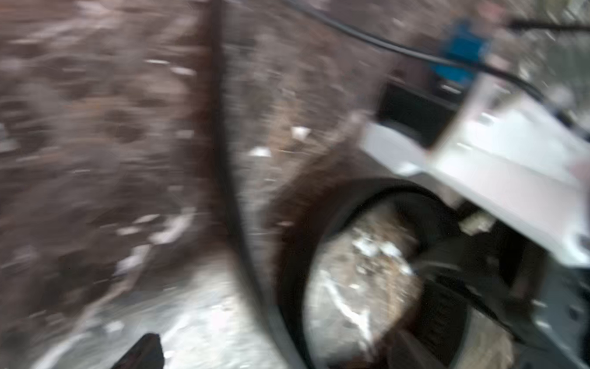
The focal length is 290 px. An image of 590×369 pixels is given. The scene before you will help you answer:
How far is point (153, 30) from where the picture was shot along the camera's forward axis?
0.14m

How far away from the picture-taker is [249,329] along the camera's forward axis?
0.522ft

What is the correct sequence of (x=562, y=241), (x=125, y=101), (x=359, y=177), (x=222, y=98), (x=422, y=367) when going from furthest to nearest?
(x=359, y=177) > (x=222, y=98) > (x=125, y=101) > (x=562, y=241) > (x=422, y=367)

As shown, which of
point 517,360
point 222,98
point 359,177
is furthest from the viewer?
point 517,360

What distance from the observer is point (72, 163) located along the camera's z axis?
0.12 meters

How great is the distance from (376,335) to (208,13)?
208mm

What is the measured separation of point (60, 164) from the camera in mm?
119

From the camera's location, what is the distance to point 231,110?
0.16 meters

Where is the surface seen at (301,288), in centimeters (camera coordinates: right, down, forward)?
(0.3, 5.0, 15.5)

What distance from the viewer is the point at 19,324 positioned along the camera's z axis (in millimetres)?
112

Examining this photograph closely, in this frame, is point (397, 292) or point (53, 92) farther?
point (397, 292)

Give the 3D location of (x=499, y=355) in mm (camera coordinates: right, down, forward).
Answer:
(172, 136, 265)

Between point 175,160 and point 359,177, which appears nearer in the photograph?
point 175,160

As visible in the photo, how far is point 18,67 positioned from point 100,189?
0.181 feet

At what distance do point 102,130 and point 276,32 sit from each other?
0.10m

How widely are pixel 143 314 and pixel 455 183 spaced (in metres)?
0.15

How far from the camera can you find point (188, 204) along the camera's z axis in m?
0.14

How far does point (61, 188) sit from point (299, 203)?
0.12 metres

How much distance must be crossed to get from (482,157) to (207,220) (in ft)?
0.41

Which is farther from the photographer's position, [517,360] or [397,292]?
[517,360]

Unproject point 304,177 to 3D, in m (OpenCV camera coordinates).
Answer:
(0.005, -0.004, 0.177)

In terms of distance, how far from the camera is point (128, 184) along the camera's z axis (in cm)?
13.2

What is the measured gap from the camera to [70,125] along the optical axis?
121 mm
